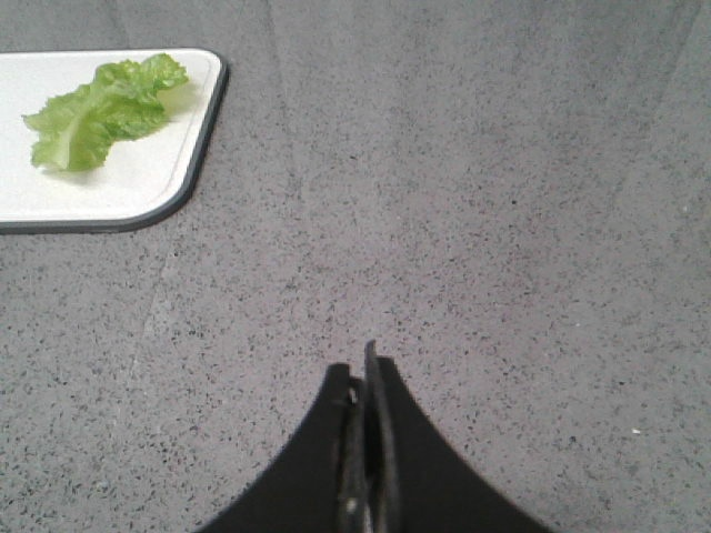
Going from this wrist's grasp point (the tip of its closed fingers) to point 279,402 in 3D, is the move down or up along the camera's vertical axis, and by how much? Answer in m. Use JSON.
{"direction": "down", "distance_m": 0.046}

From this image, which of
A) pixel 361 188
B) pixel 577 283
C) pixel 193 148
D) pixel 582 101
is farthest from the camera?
pixel 582 101

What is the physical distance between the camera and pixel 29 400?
294 millimetres

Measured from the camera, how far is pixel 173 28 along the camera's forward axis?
0.58 meters

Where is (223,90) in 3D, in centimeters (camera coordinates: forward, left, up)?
(49.5, 11.5, 14.7)

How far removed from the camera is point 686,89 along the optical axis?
1.552 feet

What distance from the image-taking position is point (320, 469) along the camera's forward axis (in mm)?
74

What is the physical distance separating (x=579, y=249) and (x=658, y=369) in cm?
8.9

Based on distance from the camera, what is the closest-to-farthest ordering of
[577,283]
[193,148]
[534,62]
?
1. [577,283]
2. [193,148]
3. [534,62]

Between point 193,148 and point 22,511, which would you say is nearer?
point 22,511

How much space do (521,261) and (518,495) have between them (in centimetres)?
14.6

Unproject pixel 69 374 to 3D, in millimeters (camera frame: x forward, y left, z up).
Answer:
(304, 156, -67)

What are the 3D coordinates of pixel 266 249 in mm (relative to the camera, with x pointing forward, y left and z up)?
(362, 57, 3)

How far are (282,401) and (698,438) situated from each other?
206mm

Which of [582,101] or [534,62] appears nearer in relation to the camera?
[582,101]

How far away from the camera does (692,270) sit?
1.111ft

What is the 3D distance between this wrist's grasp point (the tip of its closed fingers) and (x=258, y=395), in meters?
0.19

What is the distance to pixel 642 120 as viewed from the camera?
0.44 meters

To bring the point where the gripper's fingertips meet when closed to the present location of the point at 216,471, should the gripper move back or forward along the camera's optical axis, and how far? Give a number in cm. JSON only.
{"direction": "forward", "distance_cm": 14.9}

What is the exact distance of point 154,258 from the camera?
360mm

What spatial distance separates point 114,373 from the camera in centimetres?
30.3

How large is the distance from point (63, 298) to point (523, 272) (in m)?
0.28

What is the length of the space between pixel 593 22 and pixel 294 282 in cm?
43.6

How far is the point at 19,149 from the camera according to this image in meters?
0.44

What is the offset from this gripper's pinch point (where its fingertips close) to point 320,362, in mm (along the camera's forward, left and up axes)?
(187, 20, -28)

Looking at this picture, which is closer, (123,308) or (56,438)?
(56,438)

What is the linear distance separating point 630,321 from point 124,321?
0.29m
